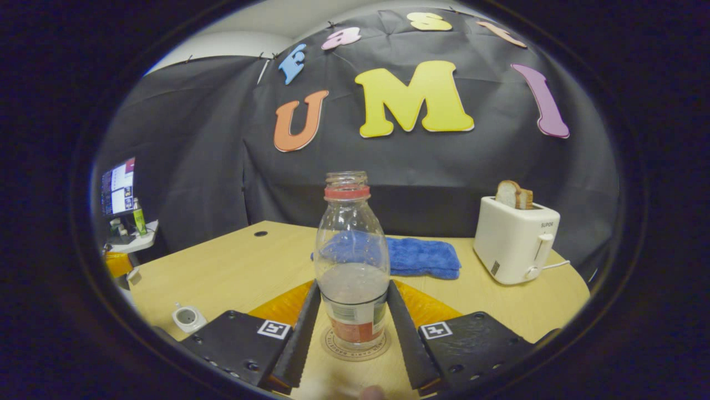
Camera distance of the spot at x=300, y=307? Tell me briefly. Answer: Looking through the camera, the spot at x=300, y=307 is about 9.5 cm away.
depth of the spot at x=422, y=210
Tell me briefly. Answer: The spot at x=422, y=210 lies at roughly 51.5 cm from the camera.
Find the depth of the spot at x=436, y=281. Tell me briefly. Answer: The spot at x=436, y=281 sits 31.1 cm from the camera.
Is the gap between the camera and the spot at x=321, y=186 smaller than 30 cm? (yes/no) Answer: No.
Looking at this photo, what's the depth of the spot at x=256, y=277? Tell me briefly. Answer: The spot at x=256, y=277 is at a depth of 35.2 cm.
